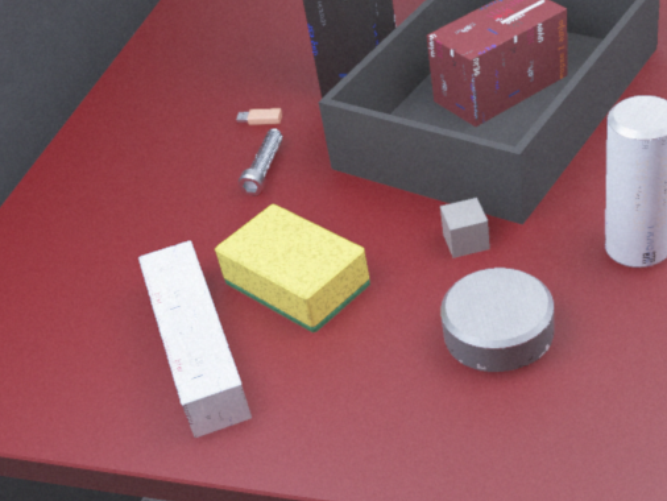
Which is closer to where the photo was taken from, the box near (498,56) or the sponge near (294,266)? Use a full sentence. Between the sponge near (294,266) and the box near (498,56), the nearer to the camera turns out to be the sponge.
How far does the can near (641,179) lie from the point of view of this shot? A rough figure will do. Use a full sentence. From where the picture was taken, the can near (641,179) is about 81 centimetres away.
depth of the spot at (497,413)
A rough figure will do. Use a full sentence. Relative to the camera, the spot at (497,413) sits at a depth of 78 centimetres.
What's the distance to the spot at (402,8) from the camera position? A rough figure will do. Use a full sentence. Seen from the camera, the spot at (402,8) lies at a depth of 124 centimetres.
